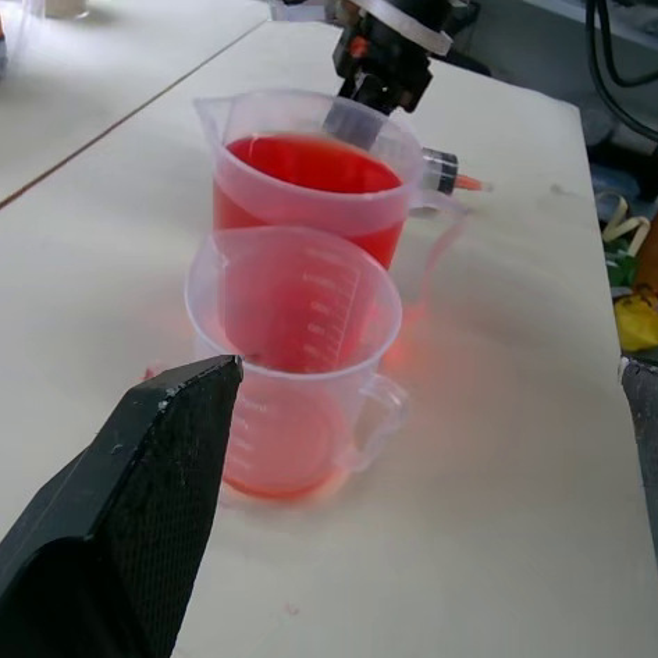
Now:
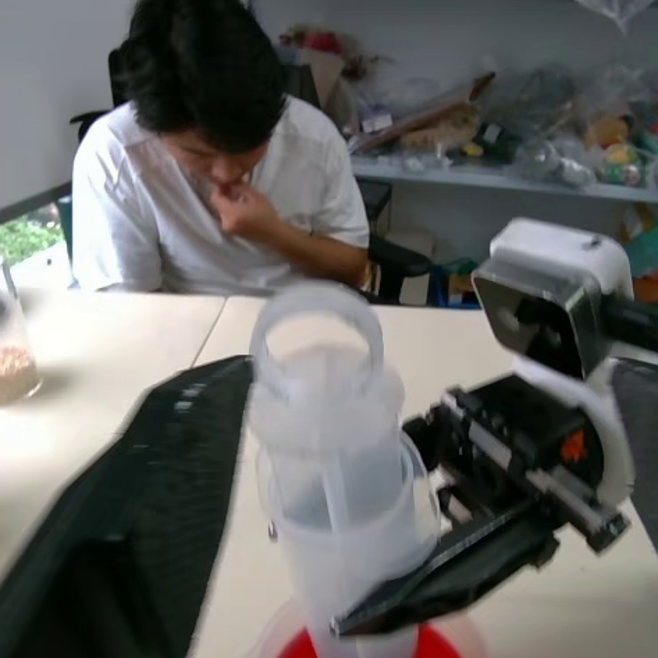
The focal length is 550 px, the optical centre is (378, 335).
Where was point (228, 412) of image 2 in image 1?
on the gripper
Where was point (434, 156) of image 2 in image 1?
out of view
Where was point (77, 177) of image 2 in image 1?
out of view
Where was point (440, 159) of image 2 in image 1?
out of view
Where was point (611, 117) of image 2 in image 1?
out of view
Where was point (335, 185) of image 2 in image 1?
out of view
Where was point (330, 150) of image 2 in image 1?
out of view
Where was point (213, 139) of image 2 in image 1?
out of view
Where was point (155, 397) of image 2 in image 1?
on the gripper
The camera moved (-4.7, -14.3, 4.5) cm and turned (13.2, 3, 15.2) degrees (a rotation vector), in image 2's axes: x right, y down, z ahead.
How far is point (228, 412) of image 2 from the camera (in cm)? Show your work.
Match in image 1: it moves with the camera, so can't triangulate
Depth by eye ≈ 8.8 cm
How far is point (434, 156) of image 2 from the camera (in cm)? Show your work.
Match in image 1: out of view, so can't triangulate
Depth by eye ≈ 148.3 cm
